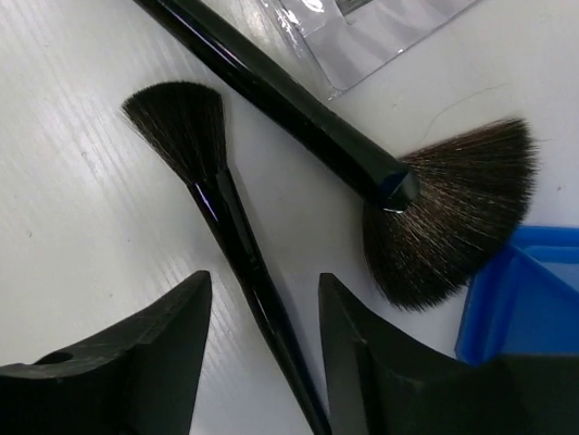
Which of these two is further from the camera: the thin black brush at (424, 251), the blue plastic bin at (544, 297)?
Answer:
the thin black brush
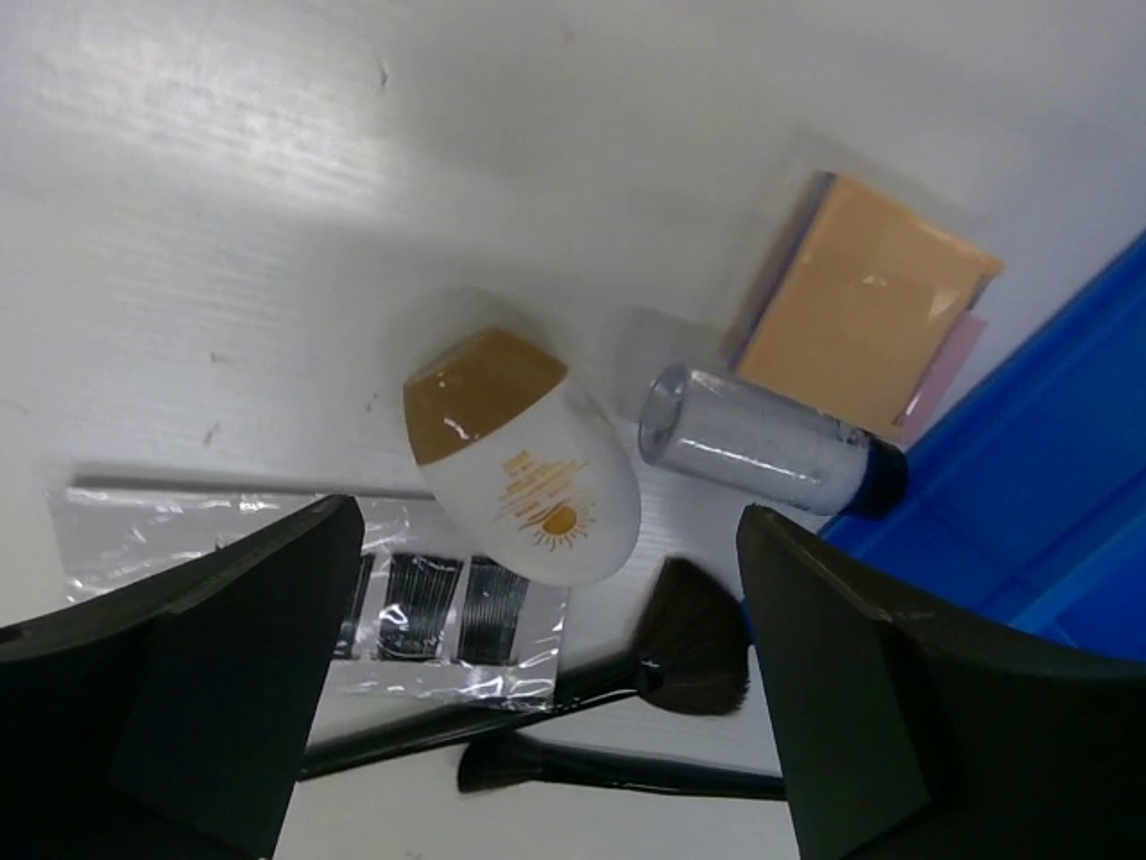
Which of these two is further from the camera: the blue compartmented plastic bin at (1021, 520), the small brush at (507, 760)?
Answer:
the small brush
